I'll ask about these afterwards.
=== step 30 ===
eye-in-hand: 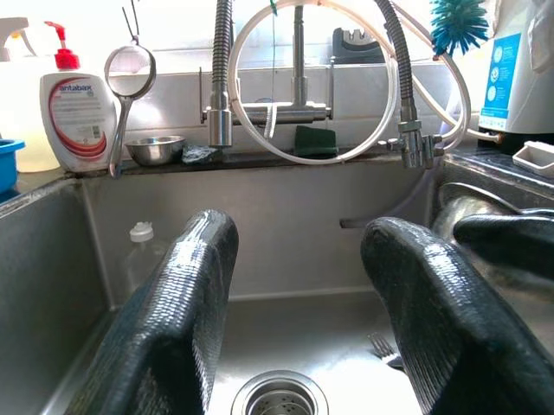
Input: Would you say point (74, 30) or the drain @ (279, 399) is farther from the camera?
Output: Point (74, 30).
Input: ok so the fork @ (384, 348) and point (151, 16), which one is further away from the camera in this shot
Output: That's point (151, 16).
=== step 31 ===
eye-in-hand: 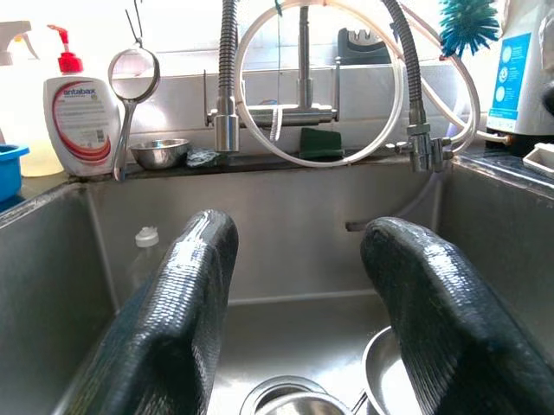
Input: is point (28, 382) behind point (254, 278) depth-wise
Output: No
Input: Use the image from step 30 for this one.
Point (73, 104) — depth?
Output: I'd estimate 0.453 m.
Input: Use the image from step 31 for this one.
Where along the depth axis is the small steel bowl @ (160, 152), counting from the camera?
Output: 0.472 m or so.
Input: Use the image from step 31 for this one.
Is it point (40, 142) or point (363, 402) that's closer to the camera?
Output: It's point (363, 402).
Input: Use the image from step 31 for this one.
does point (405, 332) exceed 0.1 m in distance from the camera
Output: No
